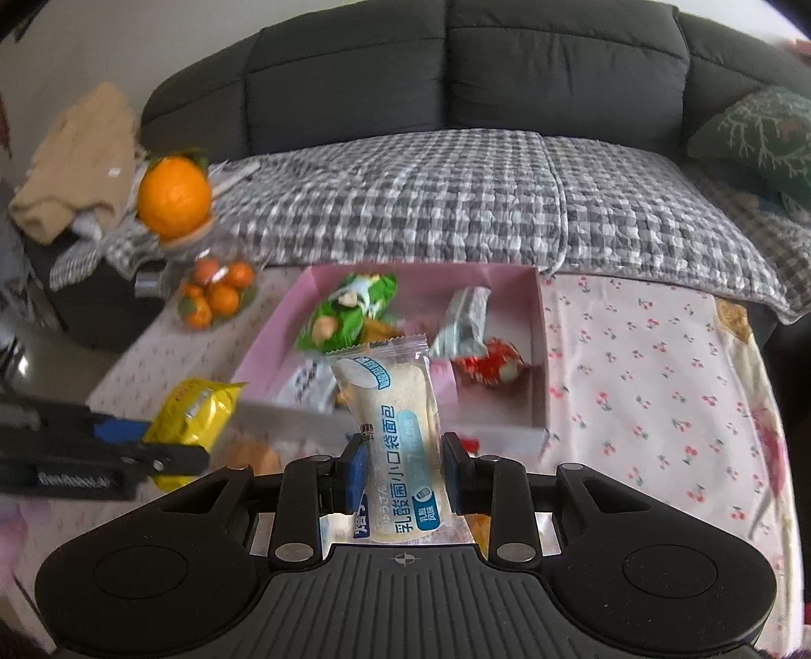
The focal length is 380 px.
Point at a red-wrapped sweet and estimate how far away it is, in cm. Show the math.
Pixel: (502, 364)
Edges: (472, 378), (516, 349)
Size in pixels = sqrt((516 - 472)**2 + (378 - 349)**2) = 53 px
True size ~ 4.3 cm
Depth = focal length * true size / size in pixels = 380 * 4.3 / 53 = 30.8 cm
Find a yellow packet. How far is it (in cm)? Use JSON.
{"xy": [192, 417], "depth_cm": 19.6}
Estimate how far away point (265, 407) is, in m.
0.273
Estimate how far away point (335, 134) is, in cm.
83.4
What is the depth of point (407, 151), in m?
0.654
